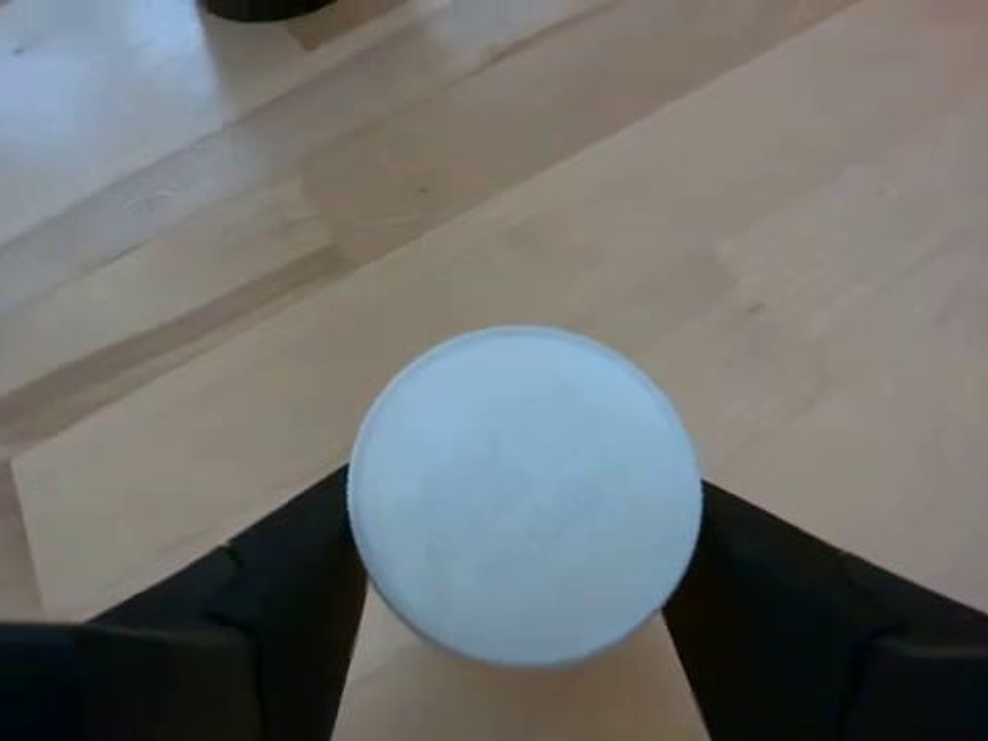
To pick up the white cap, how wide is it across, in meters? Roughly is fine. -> 0.04
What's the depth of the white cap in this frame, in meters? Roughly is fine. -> 0.08
